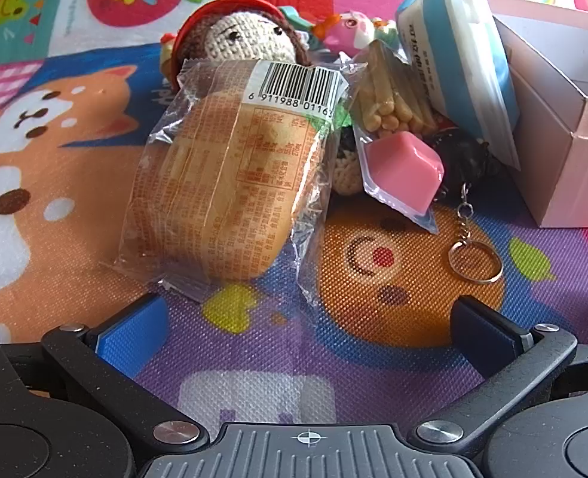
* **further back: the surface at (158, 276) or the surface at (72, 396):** the surface at (158, 276)
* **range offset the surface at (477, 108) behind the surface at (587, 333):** 4.2 cm
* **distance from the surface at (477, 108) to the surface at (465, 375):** 11.9 cm
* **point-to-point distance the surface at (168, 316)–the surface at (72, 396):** 6.8 cm
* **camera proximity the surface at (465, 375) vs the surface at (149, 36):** the surface at (465, 375)
